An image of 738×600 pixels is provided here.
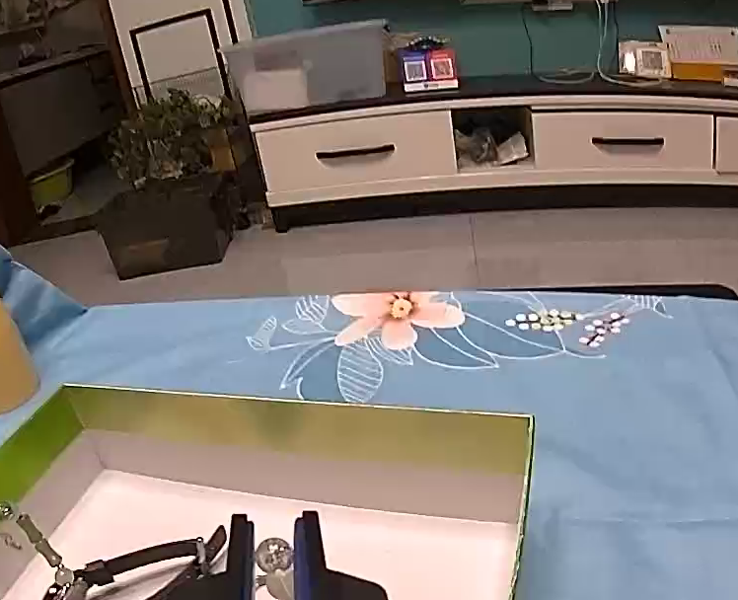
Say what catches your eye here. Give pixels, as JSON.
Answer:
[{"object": "green jade bead necklace", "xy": [17, 535]}]

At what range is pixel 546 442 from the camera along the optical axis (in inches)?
13.68

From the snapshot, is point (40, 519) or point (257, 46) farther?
point (257, 46)

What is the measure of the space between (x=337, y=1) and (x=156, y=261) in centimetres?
105.6

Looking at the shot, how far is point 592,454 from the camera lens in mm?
333

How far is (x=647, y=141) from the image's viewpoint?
1.672 m

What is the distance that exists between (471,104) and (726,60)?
992 mm

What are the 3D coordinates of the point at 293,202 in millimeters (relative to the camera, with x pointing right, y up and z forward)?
(-233, 310, 1903)

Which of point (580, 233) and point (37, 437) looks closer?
point (37, 437)

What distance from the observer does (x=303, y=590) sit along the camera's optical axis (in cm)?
9.2

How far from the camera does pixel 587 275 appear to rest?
1491 millimetres

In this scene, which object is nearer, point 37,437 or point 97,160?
point 37,437

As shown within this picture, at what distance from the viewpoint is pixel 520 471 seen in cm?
27.4

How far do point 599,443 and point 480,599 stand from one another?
0.132 meters

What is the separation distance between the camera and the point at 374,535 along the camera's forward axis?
29.8cm

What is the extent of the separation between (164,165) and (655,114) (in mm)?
1596

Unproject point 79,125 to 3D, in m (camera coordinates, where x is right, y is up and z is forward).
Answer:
(-1.715, 1.115, 3.310)

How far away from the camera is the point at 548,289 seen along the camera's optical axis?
1.446 meters
